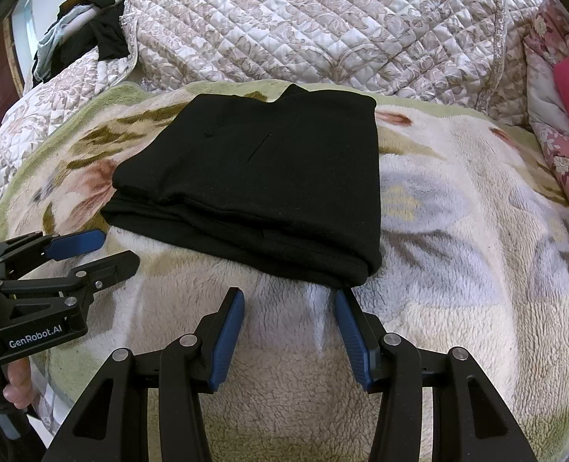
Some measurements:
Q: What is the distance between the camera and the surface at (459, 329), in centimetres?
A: approximately 9.2 cm
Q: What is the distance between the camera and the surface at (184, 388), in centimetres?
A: approximately 5.3 cm
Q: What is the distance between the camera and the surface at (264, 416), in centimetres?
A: approximately 8.2 cm
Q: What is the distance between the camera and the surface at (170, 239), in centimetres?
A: approximately 14.5 cm
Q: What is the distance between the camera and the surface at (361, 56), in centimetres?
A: approximately 29.8 cm
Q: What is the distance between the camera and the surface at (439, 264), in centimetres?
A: approximately 12.1 cm
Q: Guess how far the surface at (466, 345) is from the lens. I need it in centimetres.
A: approximately 8.5 cm
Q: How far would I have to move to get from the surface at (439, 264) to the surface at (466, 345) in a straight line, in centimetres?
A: approximately 5.3 cm
